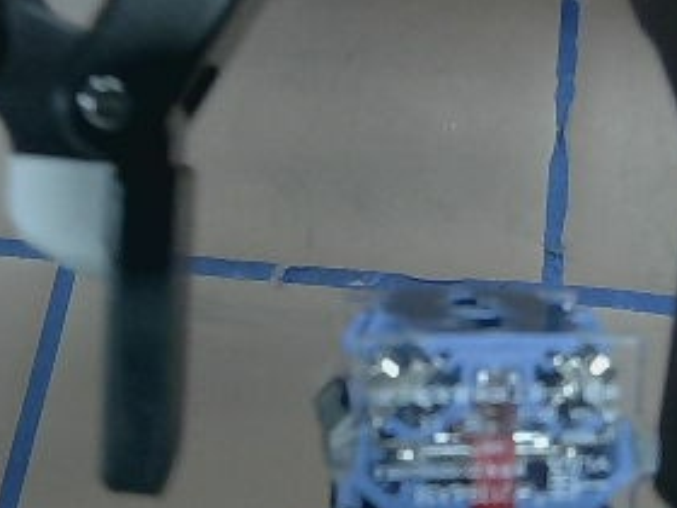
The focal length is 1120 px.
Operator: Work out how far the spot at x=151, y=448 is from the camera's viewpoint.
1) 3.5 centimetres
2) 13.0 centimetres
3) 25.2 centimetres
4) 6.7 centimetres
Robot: 2) 13.0 centimetres
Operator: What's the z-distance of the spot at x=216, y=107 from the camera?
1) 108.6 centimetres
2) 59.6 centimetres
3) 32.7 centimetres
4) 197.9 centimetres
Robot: 2) 59.6 centimetres
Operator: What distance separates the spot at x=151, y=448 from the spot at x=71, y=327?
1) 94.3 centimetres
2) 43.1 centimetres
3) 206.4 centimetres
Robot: 2) 43.1 centimetres
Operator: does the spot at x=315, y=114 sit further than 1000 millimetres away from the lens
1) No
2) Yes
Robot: 1) No
